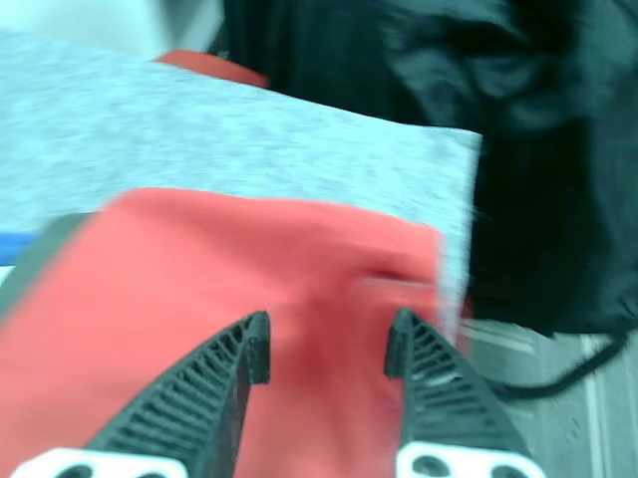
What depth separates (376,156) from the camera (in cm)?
33.1

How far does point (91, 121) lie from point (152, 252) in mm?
186

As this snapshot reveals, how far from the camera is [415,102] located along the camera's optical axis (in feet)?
1.336

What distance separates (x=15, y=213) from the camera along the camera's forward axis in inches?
11.25

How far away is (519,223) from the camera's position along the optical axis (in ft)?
1.555

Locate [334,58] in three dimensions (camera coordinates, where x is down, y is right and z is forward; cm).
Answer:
(-17.0, 2.1, 43.9)

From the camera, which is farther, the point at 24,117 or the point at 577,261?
the point at 577,261

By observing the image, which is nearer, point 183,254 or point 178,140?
point 183,254

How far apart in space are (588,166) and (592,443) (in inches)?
29.14

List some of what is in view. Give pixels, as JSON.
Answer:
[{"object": "dark cable", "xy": [560, 385]}, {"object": "red shirt", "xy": [230, 289]}]

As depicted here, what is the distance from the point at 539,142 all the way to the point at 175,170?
312 mm

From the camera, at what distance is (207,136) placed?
0.330 meters

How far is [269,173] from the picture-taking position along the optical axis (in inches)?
12.45

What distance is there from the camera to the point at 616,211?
0.418 metres

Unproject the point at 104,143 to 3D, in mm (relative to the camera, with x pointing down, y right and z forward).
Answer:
(-63, -145, 317)

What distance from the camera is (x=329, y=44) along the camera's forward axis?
17.17 inches

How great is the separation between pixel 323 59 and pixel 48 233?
31.4 cm

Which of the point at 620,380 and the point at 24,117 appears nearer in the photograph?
the point at 24,117
